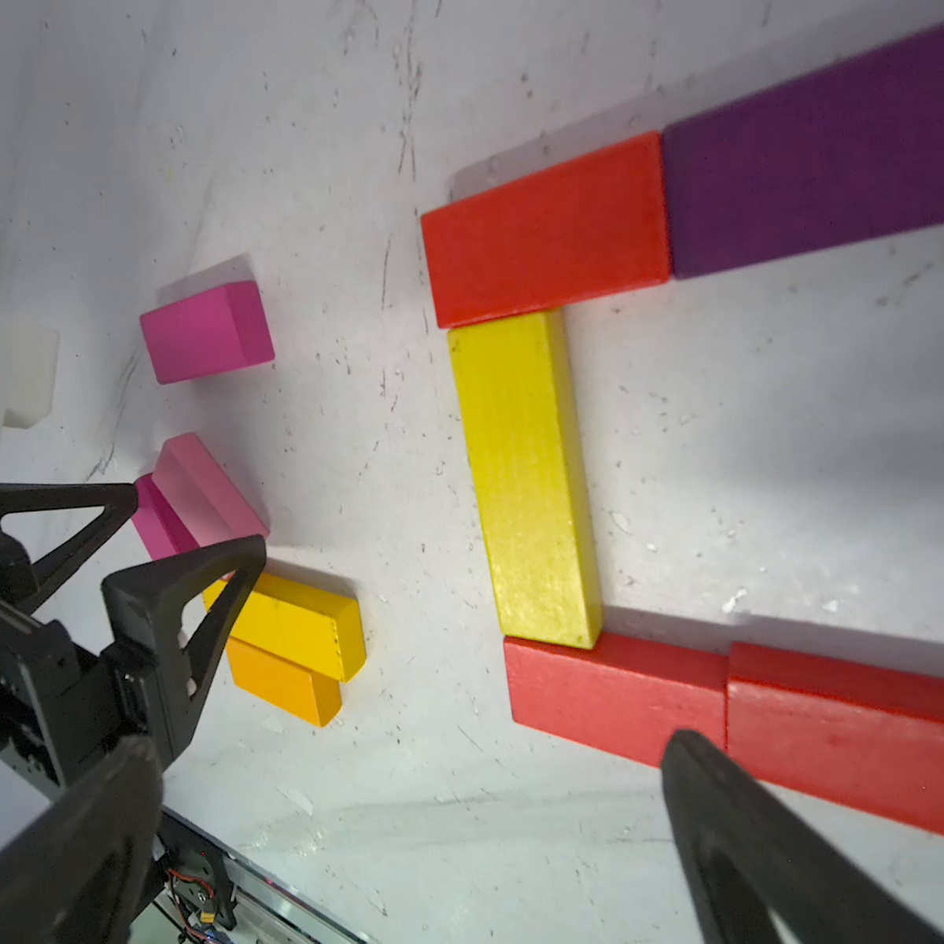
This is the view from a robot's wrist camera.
How much should the hand move in the plane at right angles to the fingers to point right at the long yellow wooden block seen at 527,483? Measure in cm. No need to be exact.
The sideways and vertical offset from the gripper's axis to the long yellow wooden block seen at 527,483 is 3 centimetres right and 2 centimetres up.
what's the forward distance to the shorter yellow block seen at 307,619 from the fingertips along the tool axis
Measure in cm. No need to be exact.
Along where the gripper points, the separation between its tips and the shorter yellow block seen at 307,619 is 11 centimetres.
Distance from the end of the fingers to the dark purple block seen at 887,138, please. Measure in cm. No need to be exact.
Right now, the dark purple block seen at 887,138 is 13 centimetres from the gripper tips.
sideways offset the red block seen at 546,233 vs gripper
Measure in cm. No need to be exact.
Taken left-right from the claw, the red block seen at 546,233 is located 3 centimetres right.
Must the jaws be moved left so they line up with the orange block seen at 284,684? Return a boolean.
True
